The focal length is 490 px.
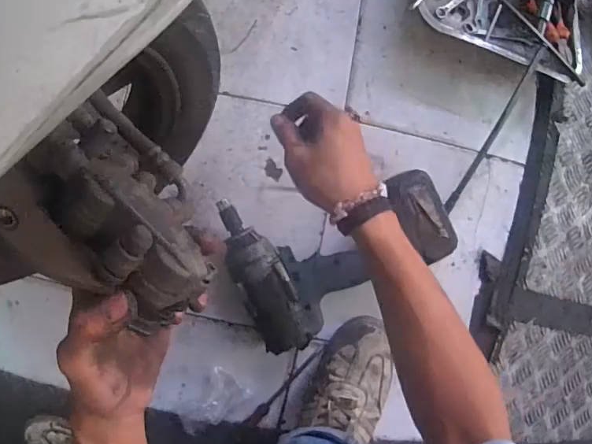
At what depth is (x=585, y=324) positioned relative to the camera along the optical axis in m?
0.686

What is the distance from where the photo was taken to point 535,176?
663 mm

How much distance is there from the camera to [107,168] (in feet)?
0.812

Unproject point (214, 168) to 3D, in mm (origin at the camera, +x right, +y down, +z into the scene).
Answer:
(-108, -71, 632)

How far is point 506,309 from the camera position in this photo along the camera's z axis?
2.186ft

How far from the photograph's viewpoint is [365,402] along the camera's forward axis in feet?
1.977

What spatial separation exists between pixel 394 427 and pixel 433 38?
0.571m

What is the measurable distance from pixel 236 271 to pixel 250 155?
158mm

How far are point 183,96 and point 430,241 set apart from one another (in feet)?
1.108

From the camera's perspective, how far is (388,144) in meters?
0.654

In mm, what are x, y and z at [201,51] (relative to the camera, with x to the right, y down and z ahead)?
(-80, -150, 401)

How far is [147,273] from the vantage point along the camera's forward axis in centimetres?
24.0

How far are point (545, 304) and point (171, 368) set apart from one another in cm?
56.5

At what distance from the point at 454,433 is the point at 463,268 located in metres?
0.312

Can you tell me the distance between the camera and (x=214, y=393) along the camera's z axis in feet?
1.999

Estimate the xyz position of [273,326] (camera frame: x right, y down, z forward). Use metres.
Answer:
(-0.026, 0.126, 0.577)

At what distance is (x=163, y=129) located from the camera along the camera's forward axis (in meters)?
0.484
